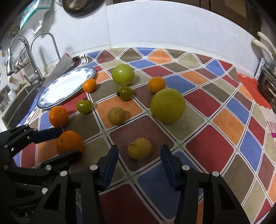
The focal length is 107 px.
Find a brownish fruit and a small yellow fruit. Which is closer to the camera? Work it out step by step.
Brownish fruit: pixel (116, 115), depth ≈ 14.9 cm
Small yellow fruit: pixel (139, 148), depth ≈ 11.5 cm
Depths: 11.5 < 14.9
Closer to the camera: small yellow fruit
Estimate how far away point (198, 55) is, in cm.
29.9
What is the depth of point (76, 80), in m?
0.276
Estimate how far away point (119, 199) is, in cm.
9.4
